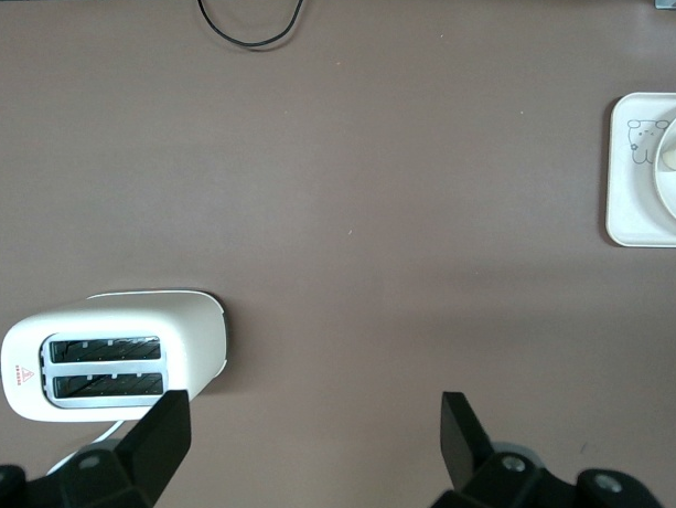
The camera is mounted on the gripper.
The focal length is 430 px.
What's the depth to the point at 32,383 (cm)? Spell it out.
=> fifty centimetres
What's the camera's distance to the point at 340,150 (cm)? Spell it out.
=> sixty-three centimetres
I need to know: is the point at 661,157 nearer the camera than the point at 154,368 is?
=> no
